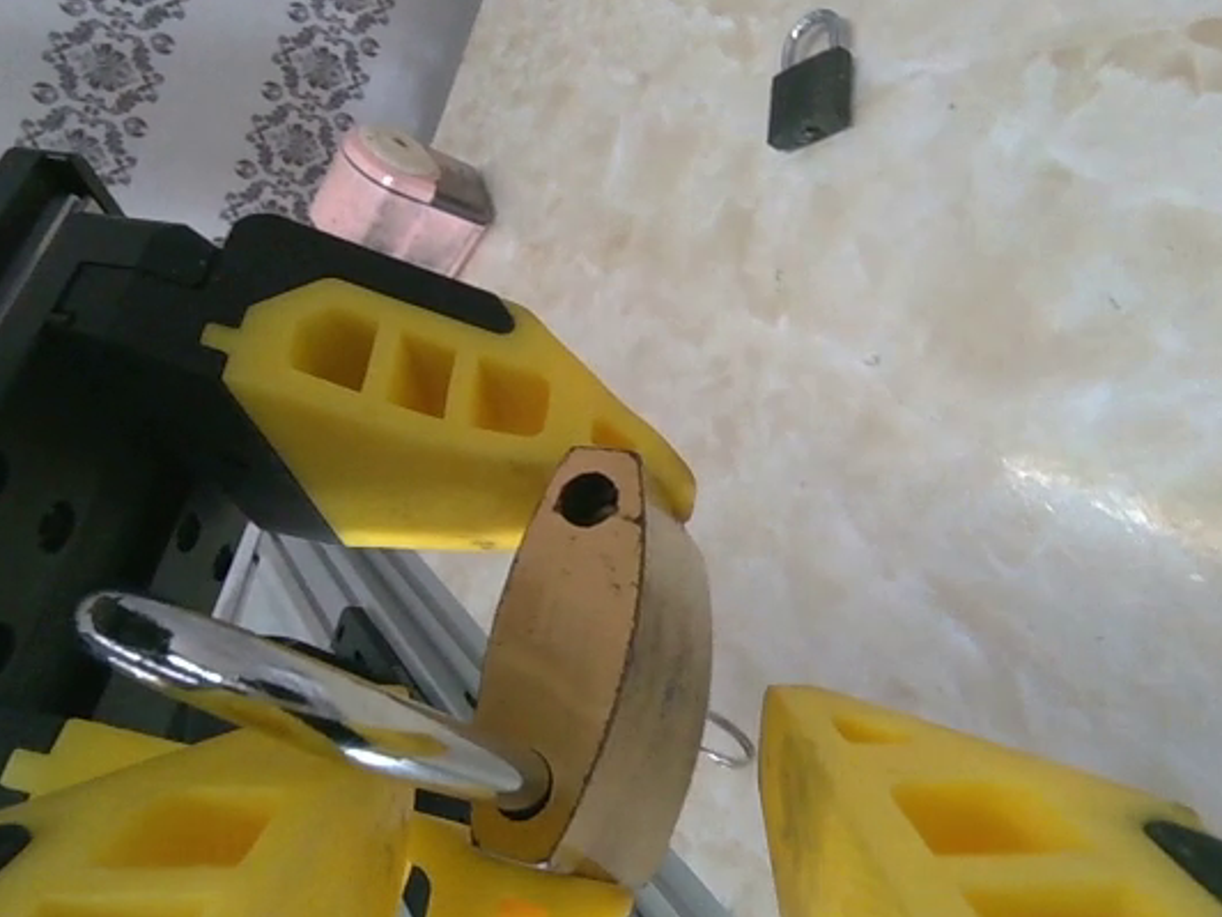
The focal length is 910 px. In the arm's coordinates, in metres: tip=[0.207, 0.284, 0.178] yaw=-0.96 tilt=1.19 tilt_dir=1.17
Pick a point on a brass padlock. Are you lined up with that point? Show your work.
Brass padlock: pixel (596, 676)
Where the gripper would land, going straight down: (590, 730)
Gap right in the image ≈ -0.003 m
Gap up in the image ≈ 0.007 m
Image right, in the arm's axes = (cos(yaw), sin(yaw)) = (cos(-0.96), sin(-0.96)) = (0.574, -0.819)
Image up, in the arm's axes = (-sin(yaw), cos(yaw)) = (0.819, 0.574)
Move = gap right * image right + gap up * image up = -0.003 * (0.574, -0.819) + 0.007 * (0.819, 0.574) = (0.004, 0.006) m
Goal = tip + move = (0.207, 0.284) + (0.004, 0.006) = (0.211, 0.290) m
Length of the move = sqrt(0.004^2 + 0.006^2) = 0.007 m
Lined up (within 0.02 m)? 0.007 < 0.02, so yes
